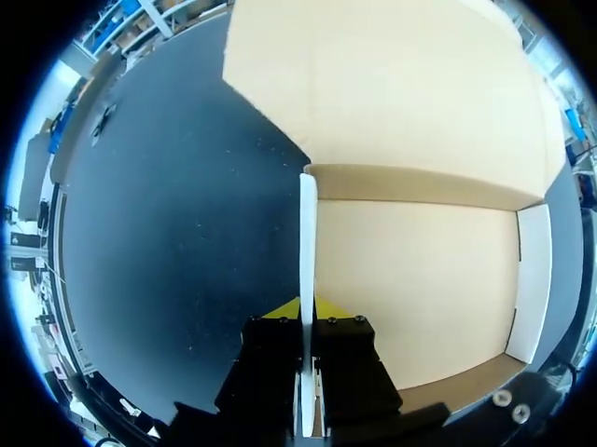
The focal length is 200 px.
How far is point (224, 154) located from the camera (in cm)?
12.9

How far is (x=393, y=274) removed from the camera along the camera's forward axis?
11.0cm

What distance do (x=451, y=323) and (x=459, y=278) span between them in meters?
0.03

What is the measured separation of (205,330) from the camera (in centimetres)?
11.6

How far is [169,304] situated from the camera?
121 mm

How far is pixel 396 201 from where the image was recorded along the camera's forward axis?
4.52 inches

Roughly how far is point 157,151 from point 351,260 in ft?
0.65

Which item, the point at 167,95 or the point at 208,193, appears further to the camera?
the point at 167,95

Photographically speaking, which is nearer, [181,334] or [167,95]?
[181,334]

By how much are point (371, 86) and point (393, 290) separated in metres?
0.11

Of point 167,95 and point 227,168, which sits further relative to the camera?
point 167,95

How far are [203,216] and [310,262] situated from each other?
87 millimetres

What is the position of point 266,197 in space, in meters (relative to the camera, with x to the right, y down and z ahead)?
(-0.026, -0.021, 0.122)

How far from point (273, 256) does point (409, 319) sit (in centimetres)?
9.9

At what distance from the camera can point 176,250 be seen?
0.12m

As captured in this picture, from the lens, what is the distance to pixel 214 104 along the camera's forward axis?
0.14m

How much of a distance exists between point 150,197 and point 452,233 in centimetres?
24.4

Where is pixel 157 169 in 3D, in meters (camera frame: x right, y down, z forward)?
(-0.138, -0.055, 0.135)

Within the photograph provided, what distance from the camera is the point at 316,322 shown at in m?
0.08

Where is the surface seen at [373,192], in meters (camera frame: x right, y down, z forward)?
(0.039, -0.022, 0.109)

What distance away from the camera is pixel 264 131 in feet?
0.42
